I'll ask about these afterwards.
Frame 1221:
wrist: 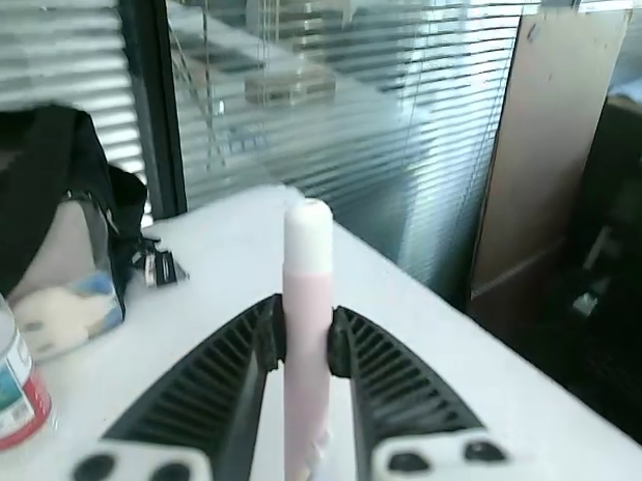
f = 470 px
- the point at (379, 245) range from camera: 100.8 cm.
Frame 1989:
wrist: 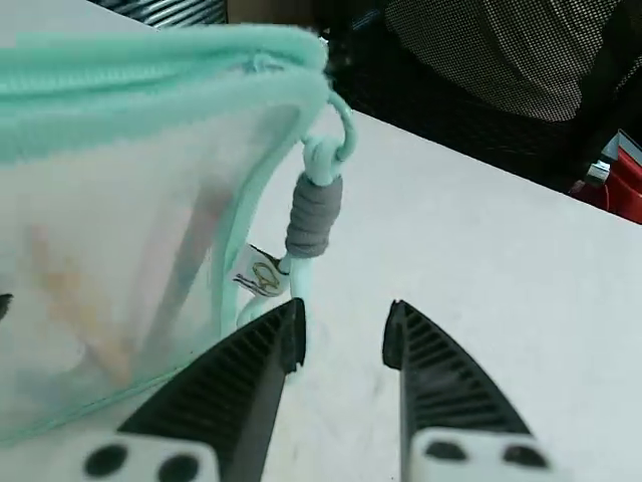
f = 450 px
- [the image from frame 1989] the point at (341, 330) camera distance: 30.5 cm.
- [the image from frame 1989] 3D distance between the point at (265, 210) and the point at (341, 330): 11.5 cm.
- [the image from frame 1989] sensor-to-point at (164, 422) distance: 8.6 cm.
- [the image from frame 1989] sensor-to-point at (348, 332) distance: 30.5 cm.
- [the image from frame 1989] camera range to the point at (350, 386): 28.0 cm.
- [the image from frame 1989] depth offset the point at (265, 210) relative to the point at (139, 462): 28.7 cm.
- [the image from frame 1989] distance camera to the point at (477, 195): 42.0 cm.
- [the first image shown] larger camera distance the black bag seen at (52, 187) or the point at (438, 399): The black bag seen at (52, 187).
